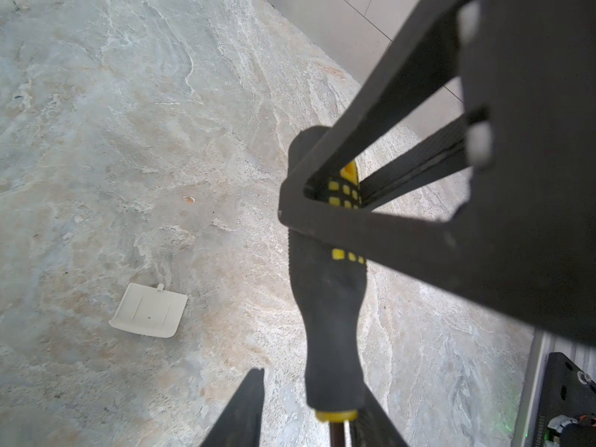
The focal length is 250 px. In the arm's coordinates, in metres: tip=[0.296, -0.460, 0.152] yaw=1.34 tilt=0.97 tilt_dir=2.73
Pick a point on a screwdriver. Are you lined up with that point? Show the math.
Screwdriver: pixel (331, 309)
Spot straight below the gripper: (302, 382)
Gap right in the picture ≈ 0.001 m
Gap up in the picture ≈ 0.019 m
Picture right, in the arm's axes = (cos(yaw), sin(yaw)) = (cos(1.34), sin(1.34)) = (0.229, 0.973)
Picture up, in the arm's axes = (-sin(yaw), cos(yaw)) = (-0.973, 0.229)
Move = gap right · picture right + gap up · picture up = 0.001 · (0.229, 0.973) + 0.019 · (-0.973, 0.229) = (-0.018, 0.005) m
Target = tip + move = (0.296, -0.460) + (-0.018, 0.005) = (0.278, -0.455) m
Length of the move = √((-0.018)² + 0.005²) = 0.019 m
Lined up (within 0.02 m)? 0.019 < 0.02, so yes
